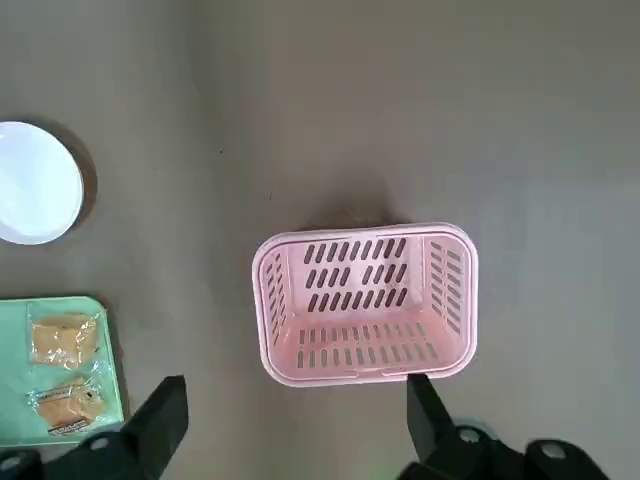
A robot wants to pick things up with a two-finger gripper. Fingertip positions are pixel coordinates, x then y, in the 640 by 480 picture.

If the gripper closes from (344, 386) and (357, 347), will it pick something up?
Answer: Yes

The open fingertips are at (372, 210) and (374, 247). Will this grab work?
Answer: Yes

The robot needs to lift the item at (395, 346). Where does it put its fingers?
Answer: [[361, 217], [362, 241]]

